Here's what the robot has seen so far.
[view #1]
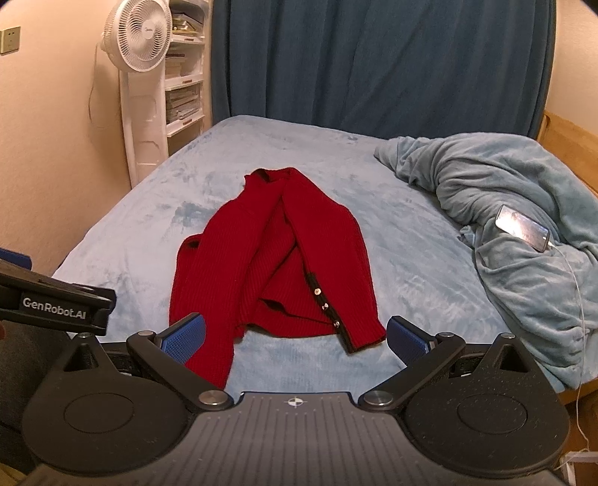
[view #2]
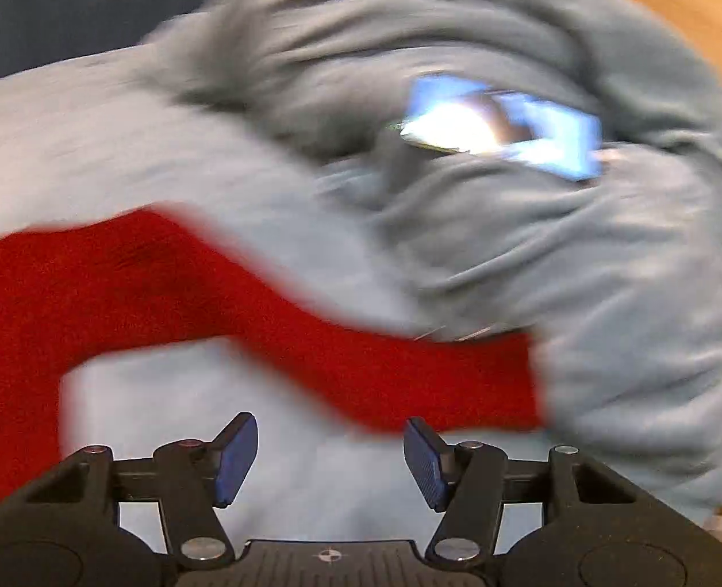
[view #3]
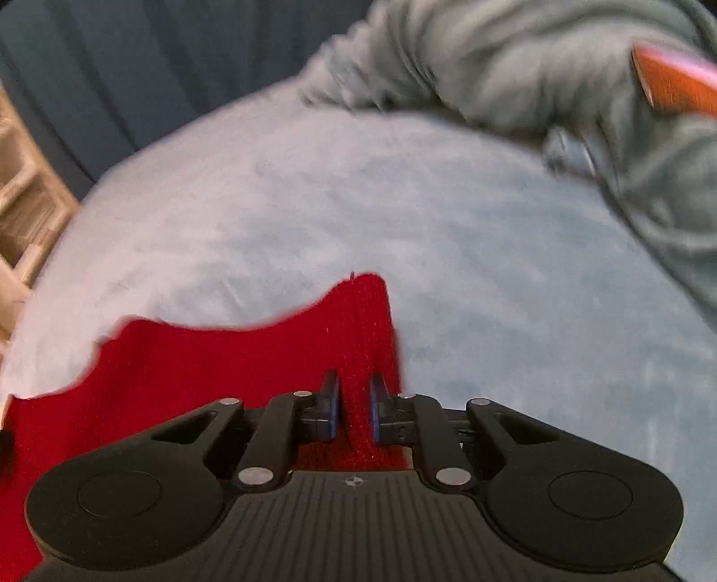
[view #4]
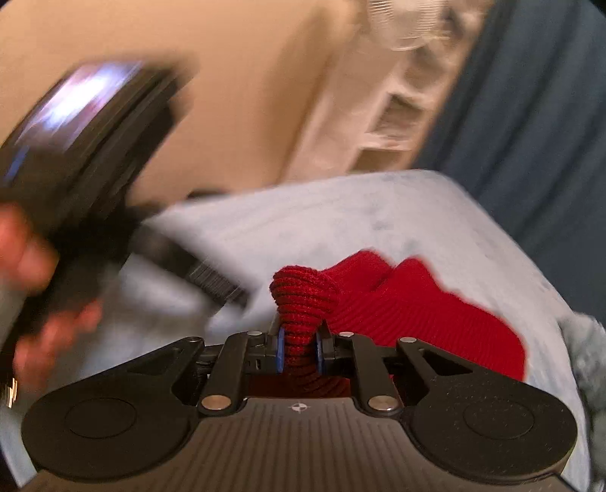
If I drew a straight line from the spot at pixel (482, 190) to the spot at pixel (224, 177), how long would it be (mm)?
approximately 1130 mm

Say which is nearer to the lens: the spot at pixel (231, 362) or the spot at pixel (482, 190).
the spot at pixel (231, 362)

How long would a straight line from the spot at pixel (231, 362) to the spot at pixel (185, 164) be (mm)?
approximately 875 mm

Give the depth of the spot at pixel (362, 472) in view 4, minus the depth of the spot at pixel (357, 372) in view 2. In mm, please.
-253 mm

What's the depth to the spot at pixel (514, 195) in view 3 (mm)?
approximately 327 mm

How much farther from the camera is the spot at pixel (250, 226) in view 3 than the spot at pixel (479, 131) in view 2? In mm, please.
78 mm

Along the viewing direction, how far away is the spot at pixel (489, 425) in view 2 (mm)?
approximately 279 mm

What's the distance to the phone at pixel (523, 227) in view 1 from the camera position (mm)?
approximately 552 mm

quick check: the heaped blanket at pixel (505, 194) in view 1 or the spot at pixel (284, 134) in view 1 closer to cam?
the heaped blanket at pixel (505, 194) in view 1

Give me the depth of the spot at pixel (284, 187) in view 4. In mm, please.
approximately 483 mm

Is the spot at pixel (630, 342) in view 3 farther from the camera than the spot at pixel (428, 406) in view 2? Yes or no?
no

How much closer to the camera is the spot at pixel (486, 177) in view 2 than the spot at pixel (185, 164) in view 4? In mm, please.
491 mm

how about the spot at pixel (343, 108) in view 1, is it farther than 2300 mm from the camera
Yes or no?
no

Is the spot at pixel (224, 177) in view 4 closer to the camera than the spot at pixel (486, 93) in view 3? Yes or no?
no

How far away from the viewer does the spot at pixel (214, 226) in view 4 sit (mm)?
approximately 341 mm

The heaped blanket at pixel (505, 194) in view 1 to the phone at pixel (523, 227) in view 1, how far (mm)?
approximately 133 mm

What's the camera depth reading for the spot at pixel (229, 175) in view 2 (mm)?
approximately 470 mm

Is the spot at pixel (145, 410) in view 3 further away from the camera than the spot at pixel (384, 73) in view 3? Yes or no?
no

